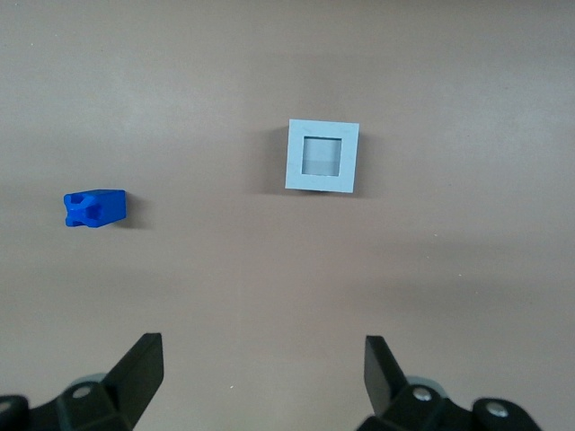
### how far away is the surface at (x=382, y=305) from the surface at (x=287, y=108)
Best guess: 35.1 centimetres.

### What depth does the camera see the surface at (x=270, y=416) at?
The depth is 60.9 centimetres.

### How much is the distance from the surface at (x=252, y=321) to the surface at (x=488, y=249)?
Estimated: 40.1 centimetres.

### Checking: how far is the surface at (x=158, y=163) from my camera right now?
Looks like 54.1 centimetres.

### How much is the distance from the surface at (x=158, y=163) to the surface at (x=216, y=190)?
I'd say 9.9 centimetres.

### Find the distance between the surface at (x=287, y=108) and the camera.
Its depth is about 52.2 centimetres.

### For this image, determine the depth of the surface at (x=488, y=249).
I'd estimate 54.9 centimetres.

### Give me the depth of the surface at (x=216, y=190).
Depth: 54.6 centimetres.

